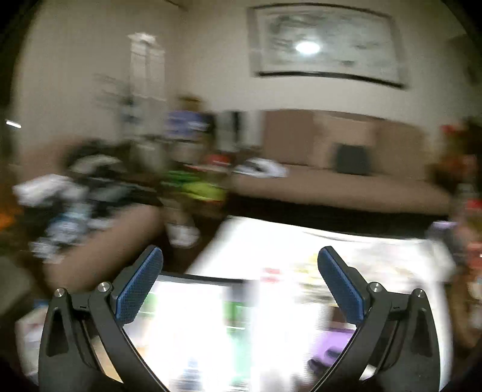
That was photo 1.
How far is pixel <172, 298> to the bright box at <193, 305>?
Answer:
0.05 m
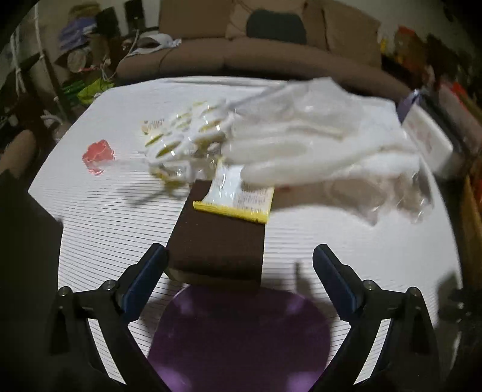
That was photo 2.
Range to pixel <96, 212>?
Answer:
0.18 m
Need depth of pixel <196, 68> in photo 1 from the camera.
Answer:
1.83 m
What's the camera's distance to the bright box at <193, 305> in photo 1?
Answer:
0.32 m
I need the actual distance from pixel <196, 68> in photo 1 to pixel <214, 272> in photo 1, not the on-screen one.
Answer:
2.23 m
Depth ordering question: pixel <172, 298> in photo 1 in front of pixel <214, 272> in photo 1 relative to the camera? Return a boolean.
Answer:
True
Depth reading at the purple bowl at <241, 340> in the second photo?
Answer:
0.10 m
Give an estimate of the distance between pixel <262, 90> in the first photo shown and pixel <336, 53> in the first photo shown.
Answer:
0.94 m
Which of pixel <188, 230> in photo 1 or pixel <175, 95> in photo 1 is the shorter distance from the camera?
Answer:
Pixel <188, 230> in photo 1
